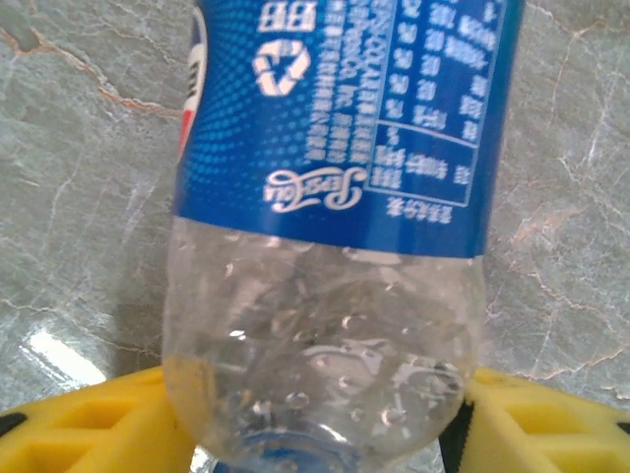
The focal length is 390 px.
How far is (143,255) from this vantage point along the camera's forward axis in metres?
0.096

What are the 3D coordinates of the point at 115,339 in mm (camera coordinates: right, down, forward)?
(-48, 25, 95)

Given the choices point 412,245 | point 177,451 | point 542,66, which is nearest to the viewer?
point 412,245

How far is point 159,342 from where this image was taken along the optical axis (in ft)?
0.320

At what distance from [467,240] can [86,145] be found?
3.43 inches

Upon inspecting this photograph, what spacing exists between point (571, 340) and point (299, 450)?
0.342ft

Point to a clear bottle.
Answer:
(325, 325)

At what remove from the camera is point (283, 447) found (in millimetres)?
62

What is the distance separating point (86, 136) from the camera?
92 mm

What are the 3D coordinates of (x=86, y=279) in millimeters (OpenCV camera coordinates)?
(-54, 10, 93)

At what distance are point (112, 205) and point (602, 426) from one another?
107 millimetres

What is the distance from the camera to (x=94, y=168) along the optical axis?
0.303ft

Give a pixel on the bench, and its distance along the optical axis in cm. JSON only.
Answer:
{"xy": [69, 148], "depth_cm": 9.1}

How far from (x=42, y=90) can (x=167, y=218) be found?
1.60 inches

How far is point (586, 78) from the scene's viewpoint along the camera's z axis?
0.119m

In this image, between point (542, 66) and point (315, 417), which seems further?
point (542, 66)

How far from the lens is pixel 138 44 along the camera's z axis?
9.3 centimetres

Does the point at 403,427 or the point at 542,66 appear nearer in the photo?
the point at 403,427

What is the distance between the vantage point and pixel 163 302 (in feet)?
0.318
